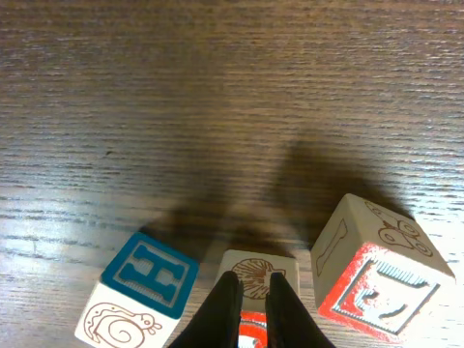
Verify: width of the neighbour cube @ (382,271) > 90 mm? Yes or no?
no
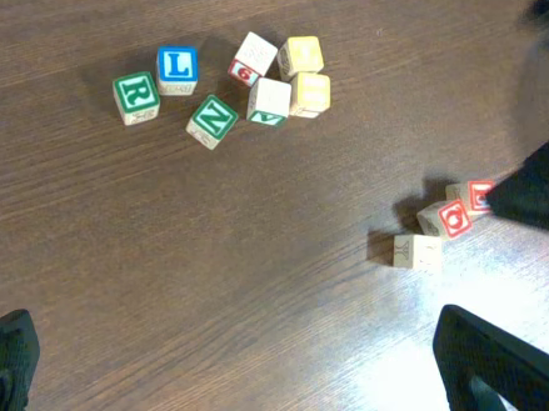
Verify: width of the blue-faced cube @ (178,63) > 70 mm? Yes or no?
no
